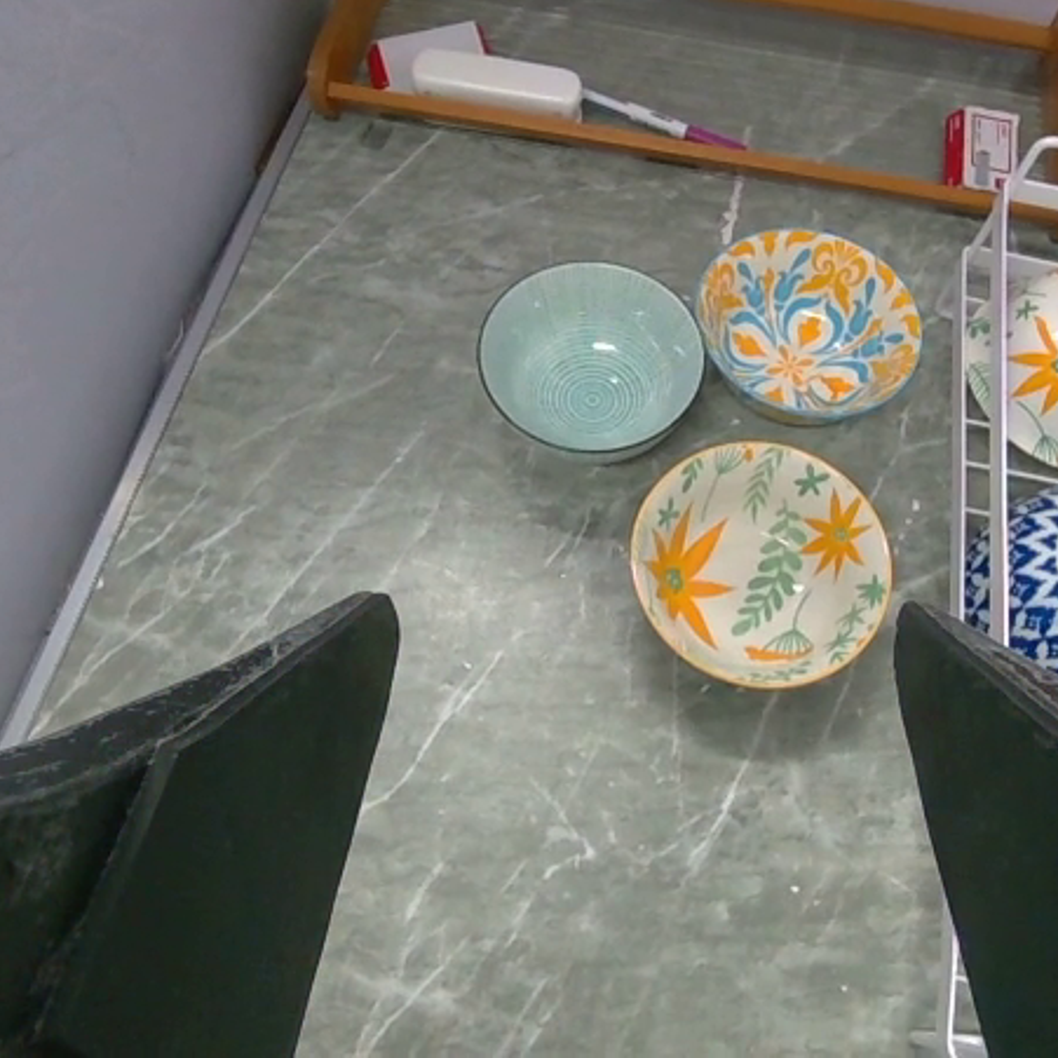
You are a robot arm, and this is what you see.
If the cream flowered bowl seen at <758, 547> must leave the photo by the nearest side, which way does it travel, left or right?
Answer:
right
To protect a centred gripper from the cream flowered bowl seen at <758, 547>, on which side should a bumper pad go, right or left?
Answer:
right
